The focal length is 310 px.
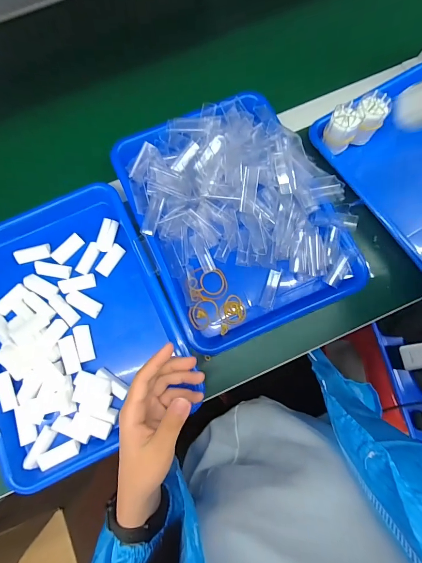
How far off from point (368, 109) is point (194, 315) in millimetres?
359

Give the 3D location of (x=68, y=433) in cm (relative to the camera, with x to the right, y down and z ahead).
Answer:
(-17.0, 17.9, 36.2)

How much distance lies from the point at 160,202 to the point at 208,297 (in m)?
0.14

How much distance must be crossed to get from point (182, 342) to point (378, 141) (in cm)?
41.7

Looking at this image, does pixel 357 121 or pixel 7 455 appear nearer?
pixel 7 455

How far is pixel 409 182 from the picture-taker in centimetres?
48.1

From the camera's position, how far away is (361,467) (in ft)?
0.84

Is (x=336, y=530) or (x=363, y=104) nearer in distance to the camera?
(x=336, y=530)

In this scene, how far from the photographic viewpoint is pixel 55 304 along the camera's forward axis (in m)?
0.40

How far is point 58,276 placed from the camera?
40.9 cm

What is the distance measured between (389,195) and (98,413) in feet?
1.70

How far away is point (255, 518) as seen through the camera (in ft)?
0.87

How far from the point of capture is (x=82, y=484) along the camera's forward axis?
2.007ft

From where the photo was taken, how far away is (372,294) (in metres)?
0.47

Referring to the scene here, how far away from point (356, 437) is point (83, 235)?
39.4 centimetres

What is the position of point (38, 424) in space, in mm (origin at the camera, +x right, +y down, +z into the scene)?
(-211, 173, 370)

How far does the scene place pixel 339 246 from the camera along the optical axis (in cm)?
42.2

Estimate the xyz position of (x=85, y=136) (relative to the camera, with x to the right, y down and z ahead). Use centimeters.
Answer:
(-43.5, -49.9, 102.4)

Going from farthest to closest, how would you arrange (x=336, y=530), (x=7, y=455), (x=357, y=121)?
(x=357, y=121) > (x=7, y=455) > (x=336, y=530)

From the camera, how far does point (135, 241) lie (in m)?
0.41

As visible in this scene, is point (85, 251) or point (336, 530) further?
point (85, 251)

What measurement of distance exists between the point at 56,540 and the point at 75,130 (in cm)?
108.8

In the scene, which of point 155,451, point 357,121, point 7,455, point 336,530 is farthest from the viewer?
point 357,121
